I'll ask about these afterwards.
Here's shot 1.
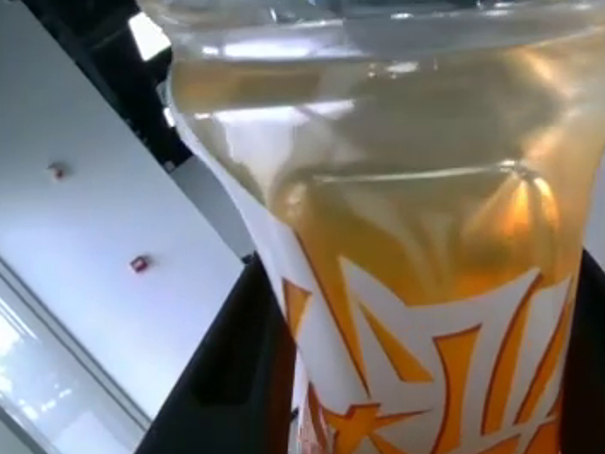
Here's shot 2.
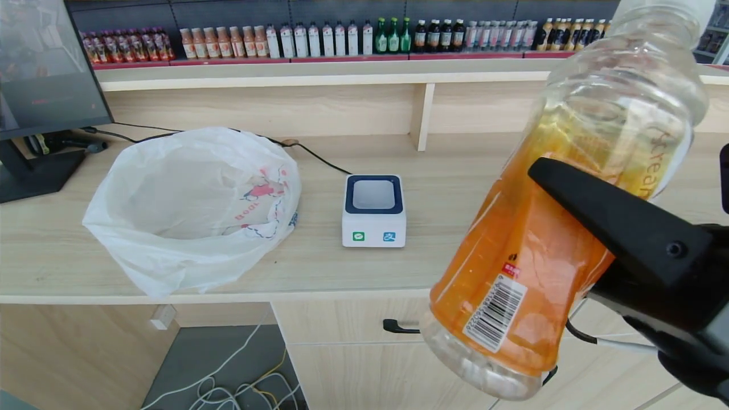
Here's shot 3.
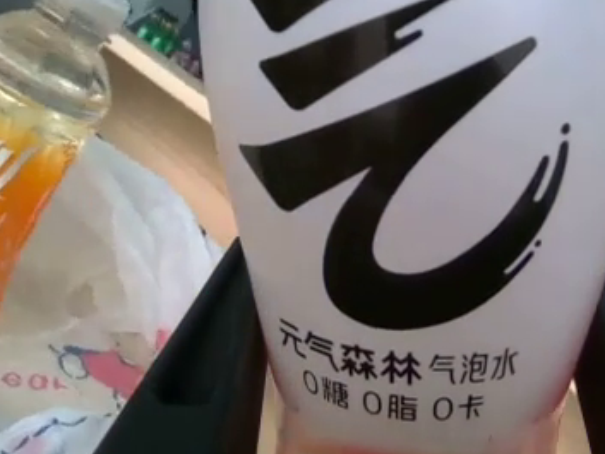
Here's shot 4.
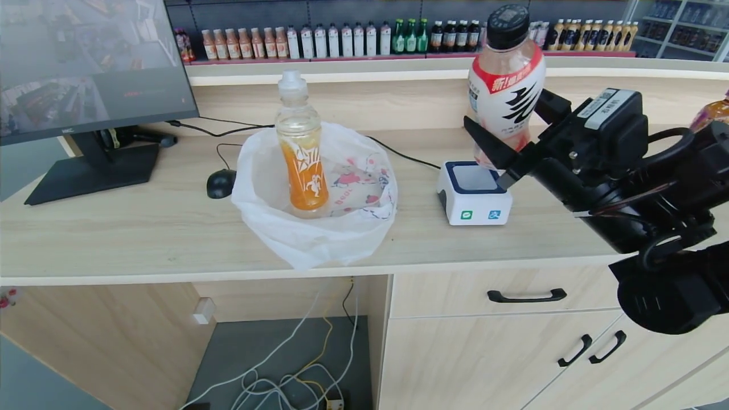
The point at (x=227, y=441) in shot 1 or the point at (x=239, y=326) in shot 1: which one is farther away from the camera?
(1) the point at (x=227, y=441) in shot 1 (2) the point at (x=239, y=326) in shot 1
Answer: 2
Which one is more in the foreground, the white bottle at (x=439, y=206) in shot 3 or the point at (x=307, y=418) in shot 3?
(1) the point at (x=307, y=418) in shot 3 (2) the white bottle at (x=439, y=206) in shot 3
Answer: 2
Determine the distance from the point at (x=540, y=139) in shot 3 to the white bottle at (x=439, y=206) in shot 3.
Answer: 0.014 meters.
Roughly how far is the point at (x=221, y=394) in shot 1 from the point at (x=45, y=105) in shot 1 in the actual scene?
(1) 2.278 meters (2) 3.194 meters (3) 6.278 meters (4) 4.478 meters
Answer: 4
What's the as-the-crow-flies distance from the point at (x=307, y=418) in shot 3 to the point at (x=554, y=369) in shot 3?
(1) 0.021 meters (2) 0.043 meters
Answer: 2
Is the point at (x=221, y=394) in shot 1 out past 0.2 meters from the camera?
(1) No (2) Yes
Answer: 1
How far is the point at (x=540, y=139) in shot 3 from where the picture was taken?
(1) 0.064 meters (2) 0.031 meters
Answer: 1
